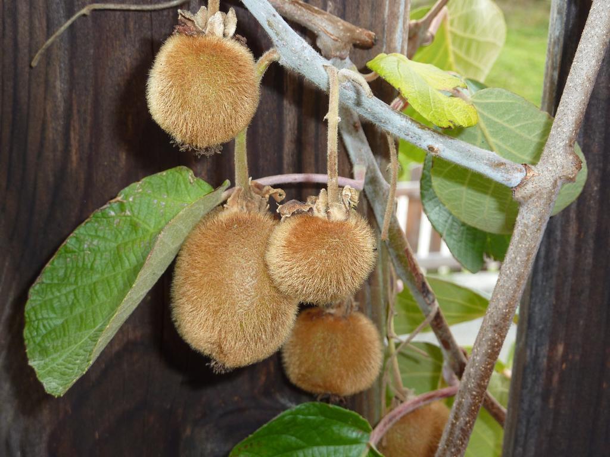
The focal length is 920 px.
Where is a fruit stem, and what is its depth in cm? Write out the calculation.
Position in the image: (243, 134)
Opposite edges: (237, 185), (270, 49)
Size in pixels = √((270 - 237)² + (185 - 49)²) = 140 px
Real size ≈ 5.7 cm
Depth = focal length · real size / size in pixels = 920 · 5.7 / 140 = 37.5 cm
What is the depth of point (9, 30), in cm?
39.0
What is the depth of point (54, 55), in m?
0.40
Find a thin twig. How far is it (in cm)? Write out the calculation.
Position in the image: (302, 180)
Opposite edges: (223, 194), (364, 178)
Size in pixels = √((364 - 223)² + (194 - 178)²) = 142 px
Real size ≈ 6.2 cm
Depth = focal length · real size / size in pixels = 920 · 6.2 / 142 = 40.2 cm
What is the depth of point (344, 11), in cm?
41.9
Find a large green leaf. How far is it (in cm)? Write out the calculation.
Position in the image: (108, 271)
Opposite edges: (33, 366), (190, 171)
Size in pixels = √((190 - 33)² + (366 - 171)²) = 250 px
Real size ≈ 10.5 cm
Depth = focal length · real size / size in pixels = 920 · 10.5 / 250 = 38.6 cm
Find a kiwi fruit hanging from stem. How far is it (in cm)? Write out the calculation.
Position in the image: (232, 274)
Opposite edges: (225, 369), (264, 54)
Size in pixels = √((264 - 225)² + (369 - 54)²) = 317 px
Real size ≈ 12.5 cm
Depth = focal length · real size / size in pixels = 920 · 12.5 / 317 = 36.3 cm
